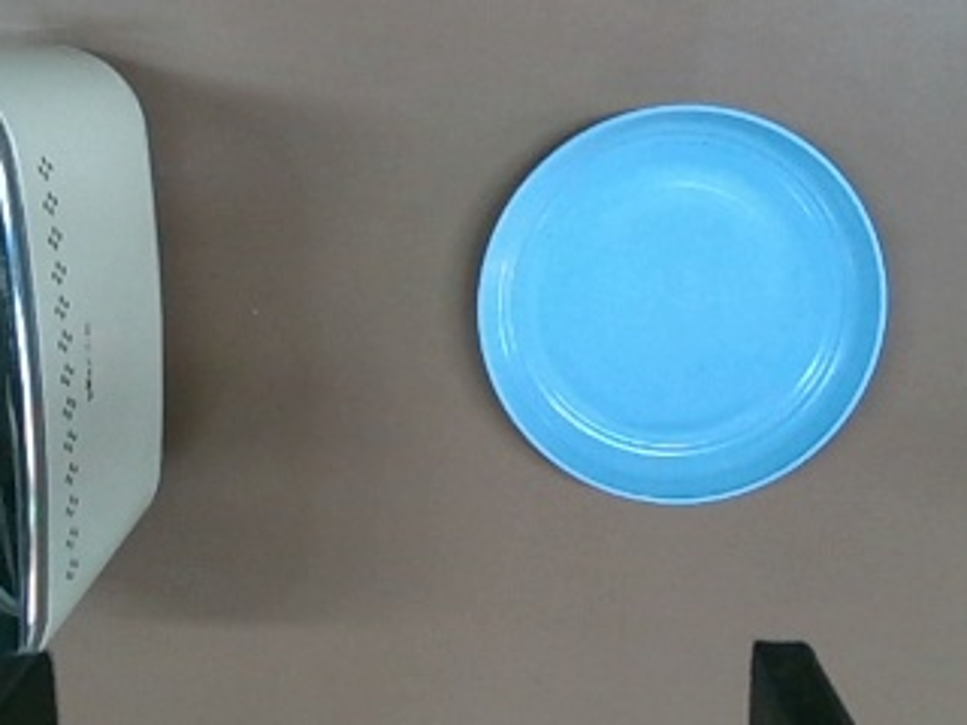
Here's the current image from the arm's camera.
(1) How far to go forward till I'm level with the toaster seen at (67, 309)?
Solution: 28 centimeters
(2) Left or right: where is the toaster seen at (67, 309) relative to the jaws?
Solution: left
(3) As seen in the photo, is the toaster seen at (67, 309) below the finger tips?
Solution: no
